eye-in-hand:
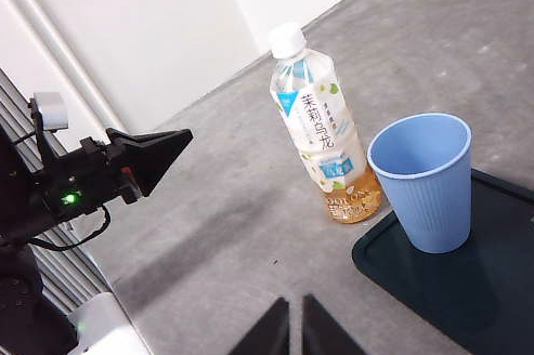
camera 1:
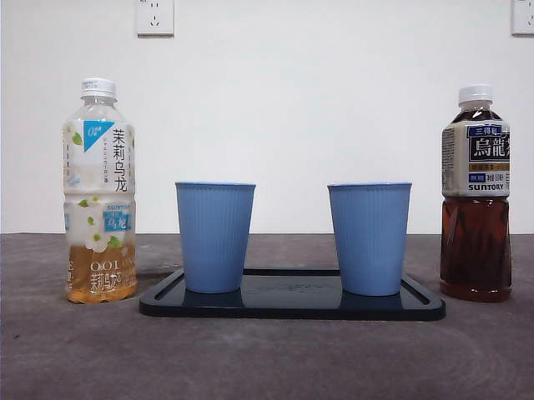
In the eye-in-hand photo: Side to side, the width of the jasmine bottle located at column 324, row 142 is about 6 cm.
